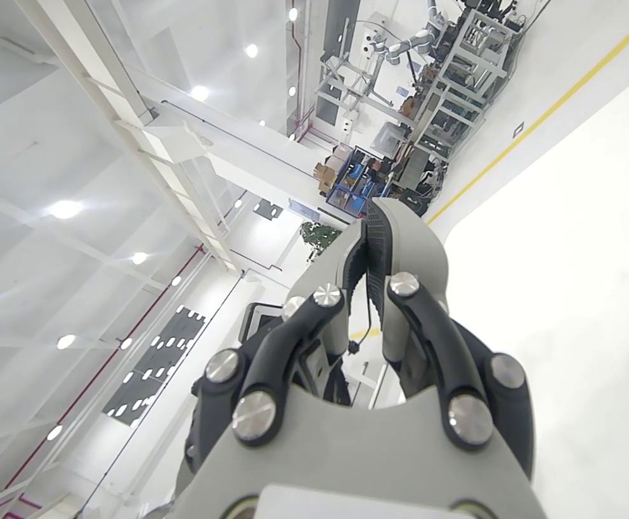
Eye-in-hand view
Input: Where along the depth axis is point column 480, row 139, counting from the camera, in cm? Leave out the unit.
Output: 292.0
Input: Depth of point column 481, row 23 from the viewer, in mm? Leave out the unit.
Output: 3307
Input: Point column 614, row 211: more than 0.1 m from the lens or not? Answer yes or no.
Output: Yes
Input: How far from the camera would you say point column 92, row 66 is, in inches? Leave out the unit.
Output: 210.1
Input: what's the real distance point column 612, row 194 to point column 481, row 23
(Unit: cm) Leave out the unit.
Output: 500.0
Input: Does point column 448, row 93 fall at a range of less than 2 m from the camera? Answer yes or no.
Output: No
